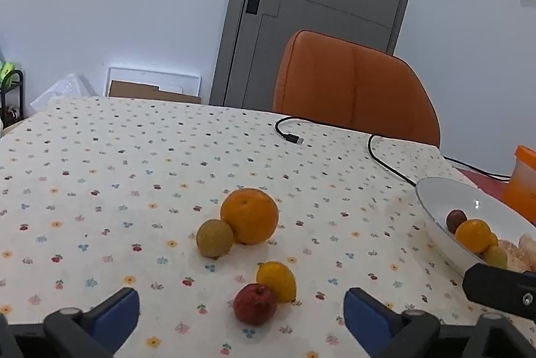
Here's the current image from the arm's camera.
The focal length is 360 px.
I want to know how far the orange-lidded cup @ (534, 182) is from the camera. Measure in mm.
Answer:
around 431 millimetres
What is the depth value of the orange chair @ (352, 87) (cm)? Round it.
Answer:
around 75 centimetres
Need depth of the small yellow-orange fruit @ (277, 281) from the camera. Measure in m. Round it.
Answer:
around 0.21 metres
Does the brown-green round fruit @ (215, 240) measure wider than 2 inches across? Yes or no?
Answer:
no
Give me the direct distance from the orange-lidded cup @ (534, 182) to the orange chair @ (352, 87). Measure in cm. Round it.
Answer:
around 45 centimetres
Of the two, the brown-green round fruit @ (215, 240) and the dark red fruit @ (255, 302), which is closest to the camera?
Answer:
the dark red fruit
